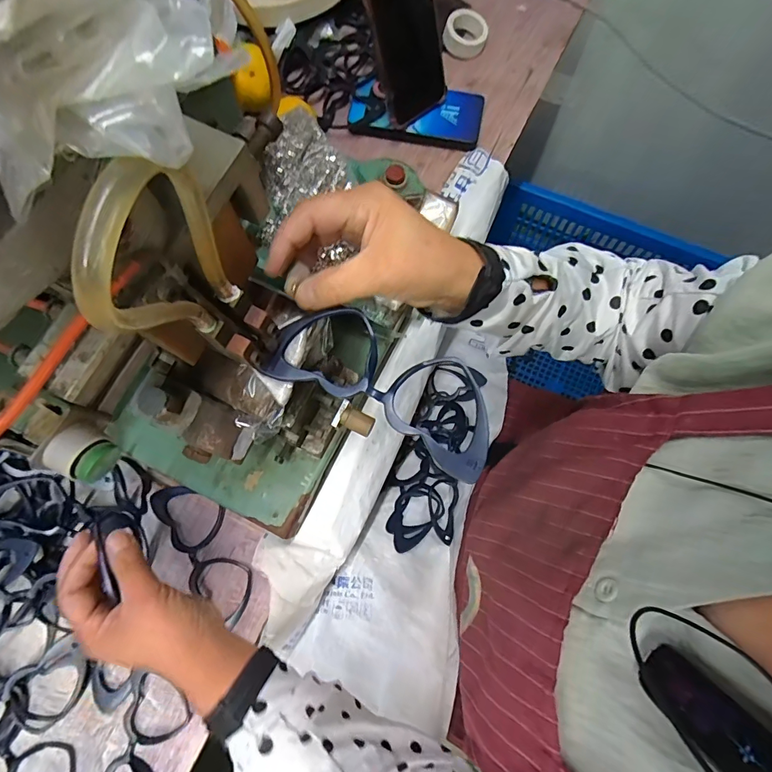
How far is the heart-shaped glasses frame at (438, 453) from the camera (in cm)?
25.9
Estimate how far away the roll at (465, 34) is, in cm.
54.2
